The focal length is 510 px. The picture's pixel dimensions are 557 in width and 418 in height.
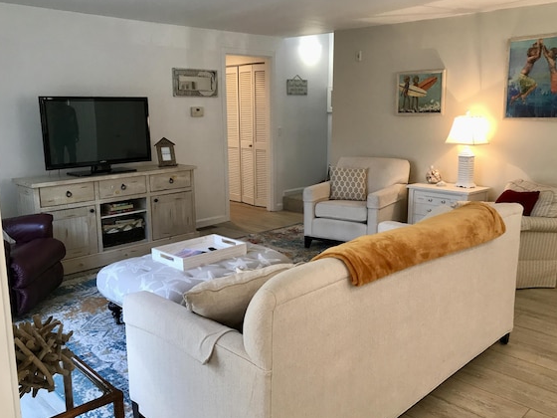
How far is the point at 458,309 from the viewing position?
2458 mm

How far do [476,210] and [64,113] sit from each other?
11.8 ft

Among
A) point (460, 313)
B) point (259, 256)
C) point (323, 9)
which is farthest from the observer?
point (323, 9)

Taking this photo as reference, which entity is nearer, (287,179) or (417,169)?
(417,169)

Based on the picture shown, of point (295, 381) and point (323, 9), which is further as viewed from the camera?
point (323, 9)

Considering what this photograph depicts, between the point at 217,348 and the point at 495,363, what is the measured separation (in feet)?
6.02

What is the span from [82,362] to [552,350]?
2.62 m

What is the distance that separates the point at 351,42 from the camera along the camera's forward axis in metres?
5.83

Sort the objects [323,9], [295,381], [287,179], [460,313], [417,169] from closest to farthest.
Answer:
1. [295,381]
2. [460,313]
3. [323,9]
4. [417,169]
5. [287,179]

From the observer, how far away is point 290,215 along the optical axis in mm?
6713

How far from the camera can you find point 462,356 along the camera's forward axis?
2.58 metres

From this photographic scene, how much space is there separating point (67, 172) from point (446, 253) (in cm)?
381

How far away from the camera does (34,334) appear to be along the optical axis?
1.41 meters

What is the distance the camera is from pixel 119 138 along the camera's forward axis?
4.94 m

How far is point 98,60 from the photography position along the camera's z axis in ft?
16.4

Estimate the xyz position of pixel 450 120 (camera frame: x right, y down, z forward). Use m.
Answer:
(1.74, -0.89, 5.17)

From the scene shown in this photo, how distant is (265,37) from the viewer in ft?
21.0

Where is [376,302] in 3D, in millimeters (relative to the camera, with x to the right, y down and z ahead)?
(376, 357, 1960)

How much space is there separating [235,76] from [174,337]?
230 inches

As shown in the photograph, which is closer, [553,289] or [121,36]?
[553,289]

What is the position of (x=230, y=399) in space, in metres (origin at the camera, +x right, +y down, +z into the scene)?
(-0.16, 0.64, 1.74)

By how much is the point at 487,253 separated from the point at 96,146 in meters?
3.59

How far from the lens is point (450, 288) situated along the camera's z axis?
93.1 inches
